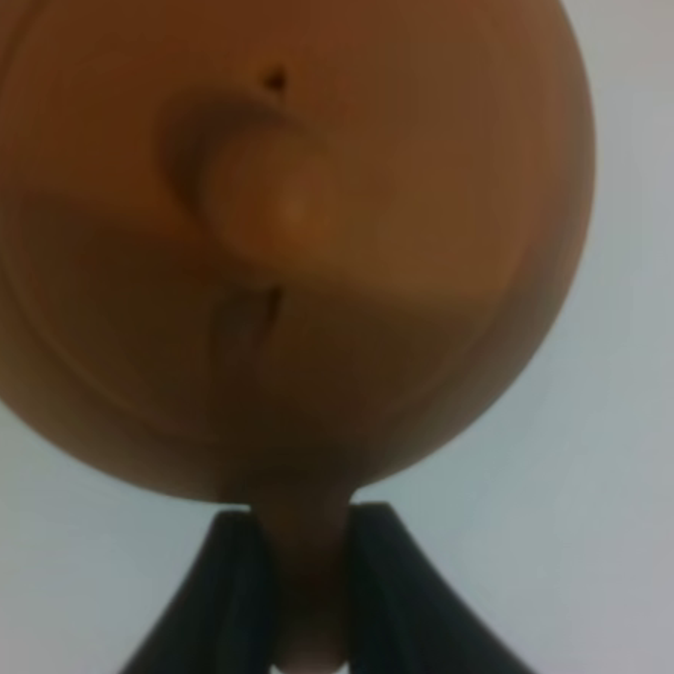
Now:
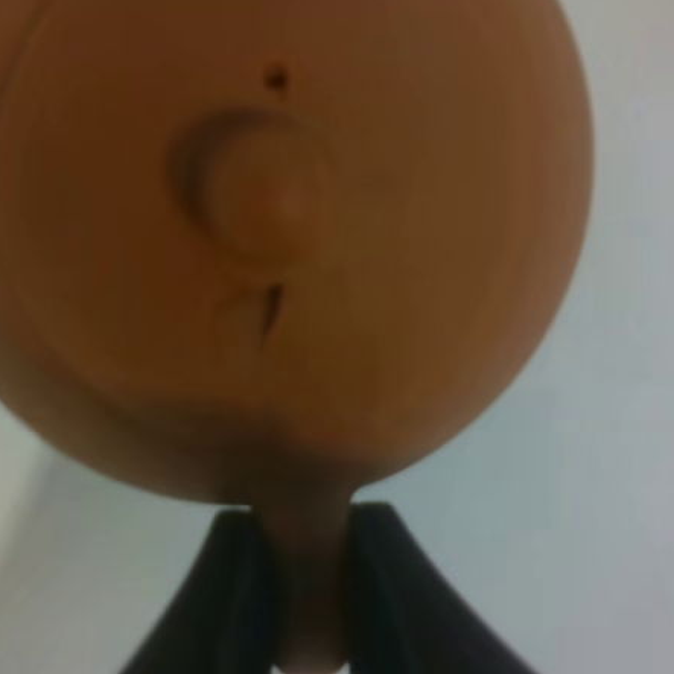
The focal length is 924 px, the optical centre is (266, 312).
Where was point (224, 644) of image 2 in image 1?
on the gripper
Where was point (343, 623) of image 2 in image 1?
on the gripper
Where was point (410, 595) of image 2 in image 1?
on the gripper
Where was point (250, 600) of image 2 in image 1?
on the gripper
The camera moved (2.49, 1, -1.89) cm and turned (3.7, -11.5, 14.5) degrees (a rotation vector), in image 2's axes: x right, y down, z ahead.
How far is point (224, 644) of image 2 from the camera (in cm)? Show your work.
In image 1: it moves with the camera, so can't triangulate
Depth ≈ 8.5 cm
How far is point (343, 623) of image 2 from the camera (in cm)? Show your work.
In image 1: it moves with the camera, so can't triangulate
Depth ≈ 11.1 cm
